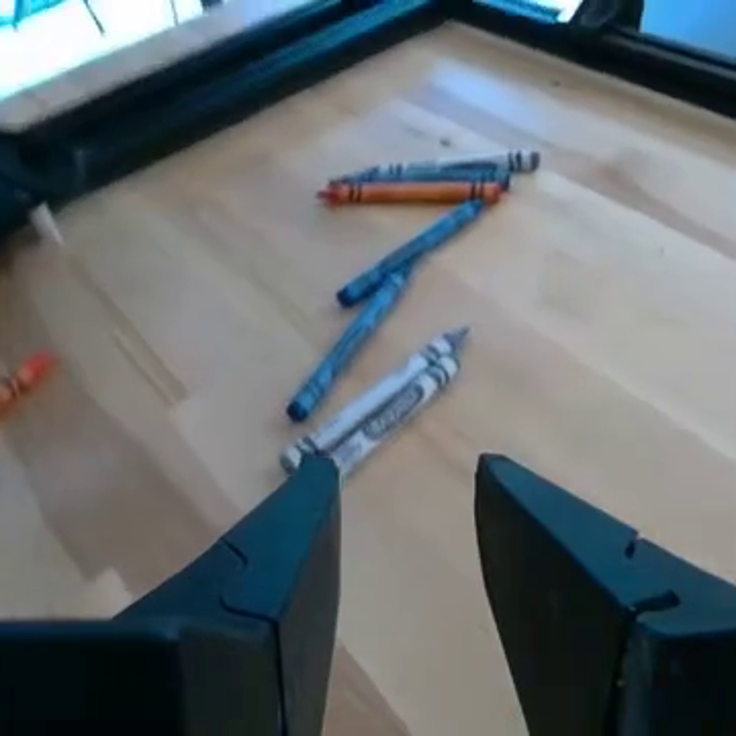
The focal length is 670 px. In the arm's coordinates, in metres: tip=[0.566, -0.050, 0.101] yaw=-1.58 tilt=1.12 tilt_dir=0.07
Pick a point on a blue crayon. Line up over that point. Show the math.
Blue crayon: at (315, 387)
Where the gripper would land: (454, 686)
Error right in the picture ≈ -0.041 m
Error up in the picture ≈ 0.107 m
Picture right, in the arm's axes = (cos(yaw), sin(yaw)) = (cos(-1.58), sin(-1.58)) = (-0.009, -1.000)
Picture up, in the arm's axes = (-sin(yaw), cos(yaw)) = (1.000, -0.009)
Move = error right × picture right + error up × picture up = -0.041 × (-0.009, -1.000) + 0.107 × (1.000, -0.009) = (0.107, 0.040) m
New position = tip + move = (0.566, -0.050) + (0.107, 0.040) = (0.673, -0.010) m
Length of the move = √(0.107² + 0.040²) = 0.114 m
Already lined up (within 0.02 m)? 0.114 ≥ 0.02, so no
